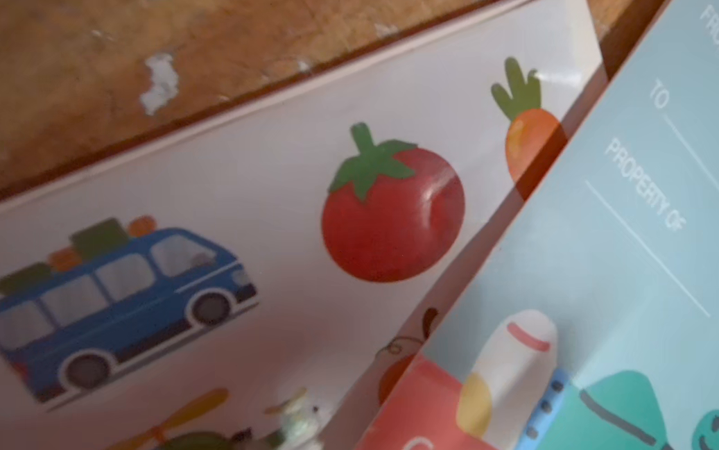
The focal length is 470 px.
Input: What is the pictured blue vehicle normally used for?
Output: It is normally used for carrying people and their luggage.
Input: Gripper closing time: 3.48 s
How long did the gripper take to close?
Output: The gripper took 3.48 s to close.
Input: the depth at the spot at (604, 124)? I need it in centimetres.
Output: 10.9
Input: What's the z-distance of the spot @ (715, 211) from the camera? I need it in centimetres.
Output: 11.5
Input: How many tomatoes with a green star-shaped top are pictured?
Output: There is one tomato with a green star-shaped top.
Input: Say the depth of the picture notebook @ (104, 277). I need it in centimetres.
Output: 10.5
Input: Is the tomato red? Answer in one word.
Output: Yes
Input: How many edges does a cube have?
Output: A cube has twelve edges.
Input: distance the picture notebook @ (104, 277) and the spot @ (715, 211)
I need it in centimetres.
Output: 15.0
